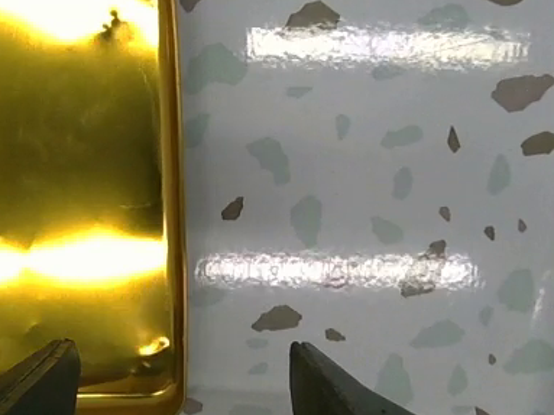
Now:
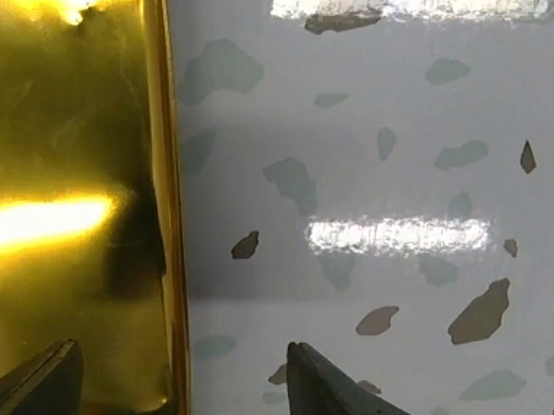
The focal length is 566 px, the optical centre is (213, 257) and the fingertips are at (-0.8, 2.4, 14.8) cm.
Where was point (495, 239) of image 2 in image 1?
[432, 206]
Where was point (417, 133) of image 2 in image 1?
[366, 119]
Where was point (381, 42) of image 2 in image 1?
[335, 48]
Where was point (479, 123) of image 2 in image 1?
[414, 112]
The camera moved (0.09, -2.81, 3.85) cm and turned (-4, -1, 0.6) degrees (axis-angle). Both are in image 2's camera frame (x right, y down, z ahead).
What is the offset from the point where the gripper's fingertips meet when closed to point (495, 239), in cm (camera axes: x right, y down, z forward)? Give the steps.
In image 1: (432, 206)
Lens distortion: small
Without the rotation = (432, 206) rotated by (4, 1, -0.6) degrees = (445, 163)
Parallax in y = 163 - 239 = -76 px
Pixels from centre = 163 - 257 = -94 px
Depth = (focal length * move down - pixels from centre * move ahead) / parallax = (566 * (-2.81) - (-94) * 3.85) / (-76) = (-1590.46 - (-361.9)) / (-76) = -1228.56 / (-76) = 16.2 cm
Right of the camera = (x - centre x) * depth / focal length = (495 - 213) * 16.2 / 566 = 8.1 cm
Down from the camera = (y - centre y) * depth / focal length = (239 - 257) * 16.2 / 566 = -0.5 cm
From the fingertips = (right, down, depth) - fingertips = (8.1, -0.5, 16.2) - (-0.8, 2.4, 14.8) = (8.9, -2.9, 1.4) cm
Between the fingers? no
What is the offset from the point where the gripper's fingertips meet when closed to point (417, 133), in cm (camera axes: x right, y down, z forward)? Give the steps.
In image 1: (366, 119)
Lens distortion: small
Without the rotation = (366, 119) rotated by (4, 1, -0.6) degrees = (378, 74)
Parallax in y = 74 - 133 = -59 px
Pixels from centre = 74 - 257 = -183 px
Depth = (focal length * move down - pixels from centre * move ahead) / parallax = (566 * (-2.81) - (-183) * 3.85) / (-59) = (-1590.46 - (-704.55)) / (-59) = -885.91 / (-59) = 15.0 cm
Right of the camera = (x - centre x) * depth / focal length = (417 - 213) * 15.0 / 566 = 5.4 cm
Down from the camera = (y - centre y) * depth / focal length = (133 - 257) * 15.0 / 566 = -3.3 cm
From the fingertips = (right, down, depth) - fingertips = (5.4, -3.3, 15.0) - (-0.8, 2.4, 14.8) = (6.2, -5.7, 0.2) cm
Between the fingers? no
